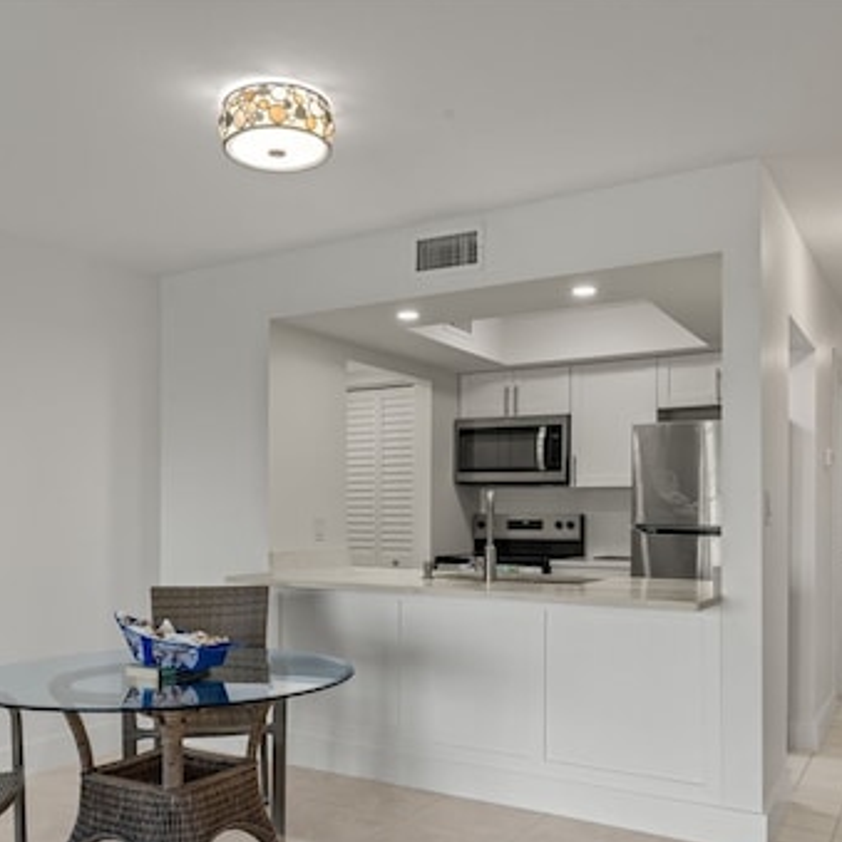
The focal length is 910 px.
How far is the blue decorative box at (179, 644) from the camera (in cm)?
255.5
